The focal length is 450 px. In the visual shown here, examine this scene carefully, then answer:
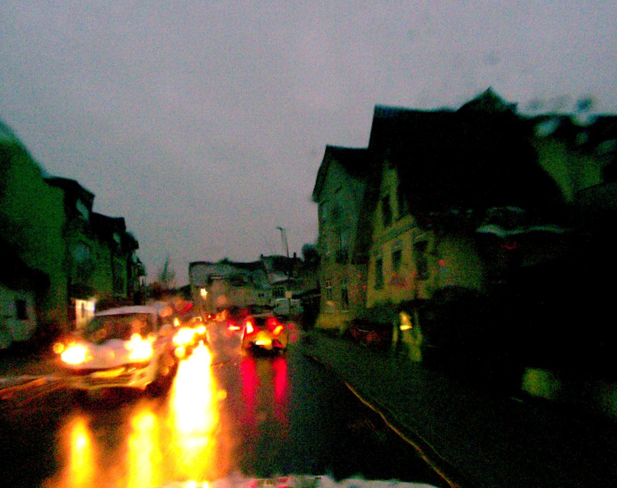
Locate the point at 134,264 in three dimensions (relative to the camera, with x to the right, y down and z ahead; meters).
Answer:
(-18.08, 2.10, 45.39)

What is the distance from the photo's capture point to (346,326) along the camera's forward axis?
25.6 metres

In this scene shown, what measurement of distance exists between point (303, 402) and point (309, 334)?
55.5ft

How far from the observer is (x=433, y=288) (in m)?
14.8

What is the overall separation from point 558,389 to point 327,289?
28.1 metres

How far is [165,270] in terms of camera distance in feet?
155

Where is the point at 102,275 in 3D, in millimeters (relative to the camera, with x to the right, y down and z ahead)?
(-14591, 2181, 30614)

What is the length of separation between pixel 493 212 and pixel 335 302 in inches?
726

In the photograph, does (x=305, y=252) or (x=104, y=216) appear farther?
(x=305, y=252)

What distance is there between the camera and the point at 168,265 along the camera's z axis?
47522 mm

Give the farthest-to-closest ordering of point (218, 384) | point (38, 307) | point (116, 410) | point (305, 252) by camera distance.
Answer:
1. point (305, 252)
2. point (38, 307)
3. point (218, 384)
4. point (116, 410)

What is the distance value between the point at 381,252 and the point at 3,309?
644 inches

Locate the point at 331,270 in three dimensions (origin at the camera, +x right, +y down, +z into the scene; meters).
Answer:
(1.57, 2.01, 33.12)

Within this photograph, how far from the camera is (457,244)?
13965mm

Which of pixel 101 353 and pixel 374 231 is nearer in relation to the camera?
pixel 101 353

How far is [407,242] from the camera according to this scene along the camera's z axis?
17.0 metres

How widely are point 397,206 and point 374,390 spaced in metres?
11.1

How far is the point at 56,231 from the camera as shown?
22.9 meters

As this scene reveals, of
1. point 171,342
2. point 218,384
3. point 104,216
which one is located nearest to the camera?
point 218,384

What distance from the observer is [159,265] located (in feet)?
154

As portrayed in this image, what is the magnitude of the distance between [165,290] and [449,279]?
3797 centimetres

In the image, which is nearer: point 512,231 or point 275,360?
point 512,231

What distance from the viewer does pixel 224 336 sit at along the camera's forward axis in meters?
15.4
